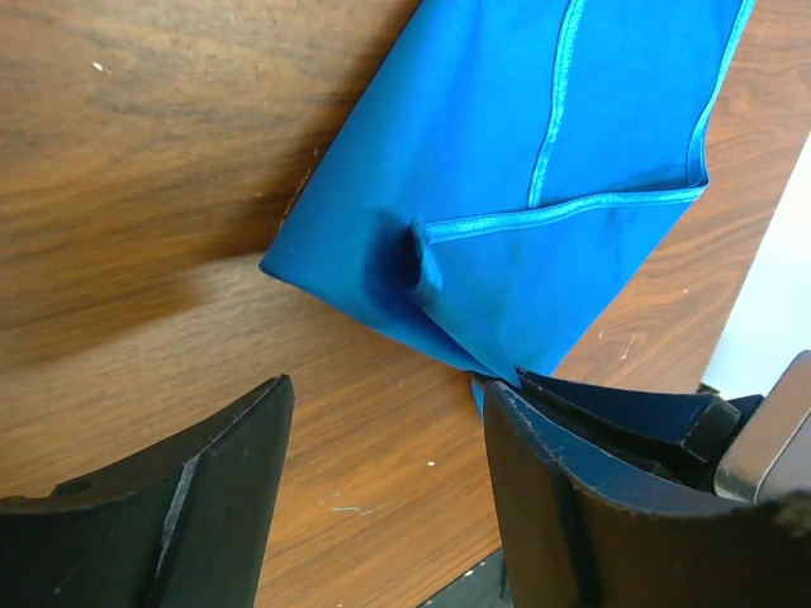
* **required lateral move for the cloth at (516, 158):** right
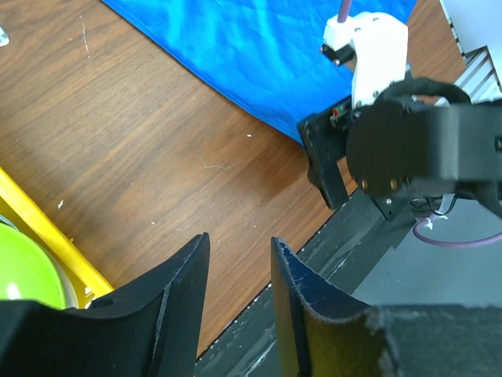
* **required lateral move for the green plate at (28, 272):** left
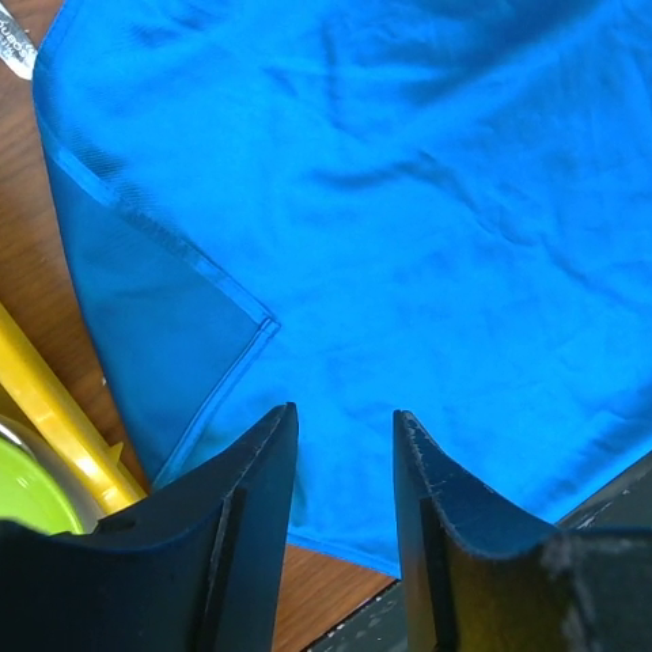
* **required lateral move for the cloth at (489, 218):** right
